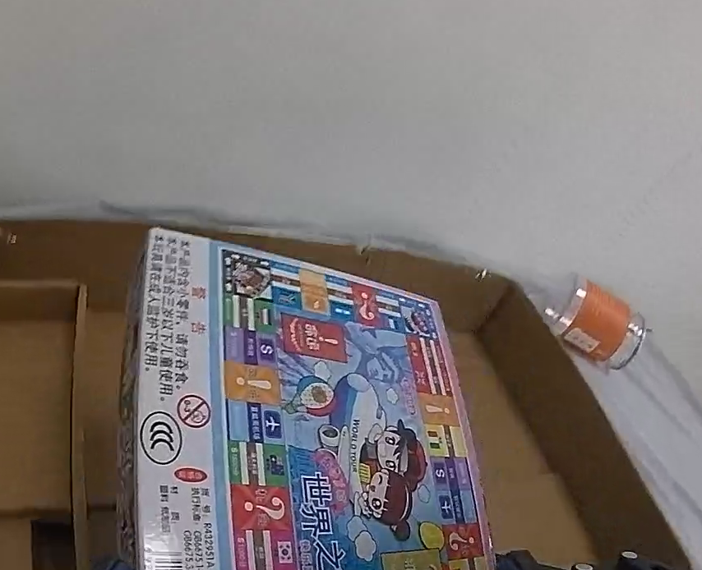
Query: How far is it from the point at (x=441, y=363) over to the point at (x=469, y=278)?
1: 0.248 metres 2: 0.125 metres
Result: 1
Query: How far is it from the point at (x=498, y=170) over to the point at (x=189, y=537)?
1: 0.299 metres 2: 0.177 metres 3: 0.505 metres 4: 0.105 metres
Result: 3
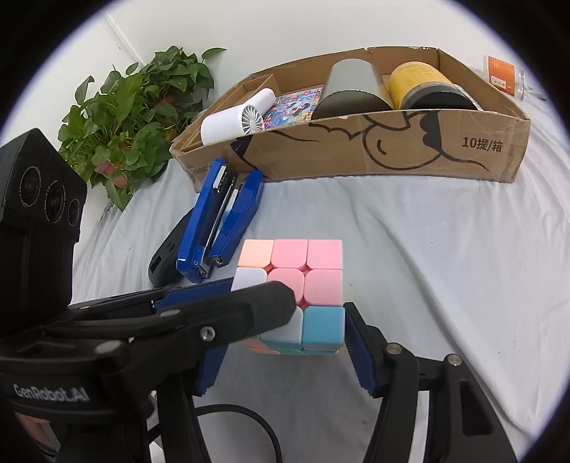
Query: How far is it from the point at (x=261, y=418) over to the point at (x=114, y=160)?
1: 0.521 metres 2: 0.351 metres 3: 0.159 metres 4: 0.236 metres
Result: 1
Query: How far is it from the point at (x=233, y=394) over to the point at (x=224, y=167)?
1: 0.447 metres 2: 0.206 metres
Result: 2
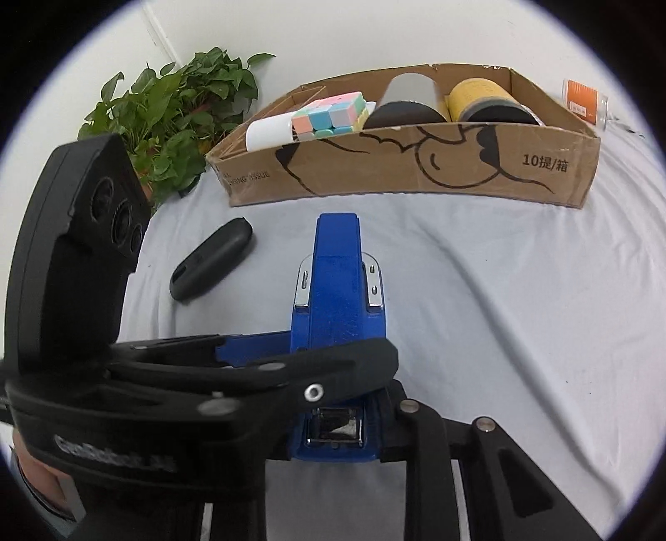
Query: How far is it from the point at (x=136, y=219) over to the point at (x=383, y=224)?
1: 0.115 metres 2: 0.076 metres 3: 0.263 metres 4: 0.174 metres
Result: 4
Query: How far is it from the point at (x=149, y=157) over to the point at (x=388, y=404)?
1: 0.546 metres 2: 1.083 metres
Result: 1
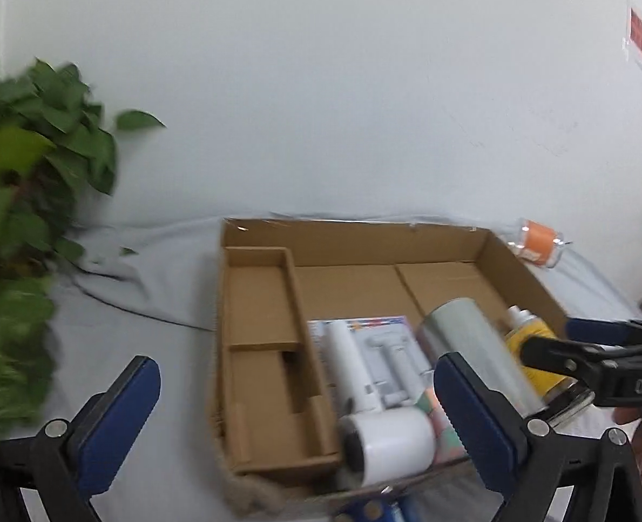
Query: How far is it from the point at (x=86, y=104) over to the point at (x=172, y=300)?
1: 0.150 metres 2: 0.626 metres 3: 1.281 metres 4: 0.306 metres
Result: 4
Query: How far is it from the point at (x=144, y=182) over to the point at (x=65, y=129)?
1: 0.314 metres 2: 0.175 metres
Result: 2
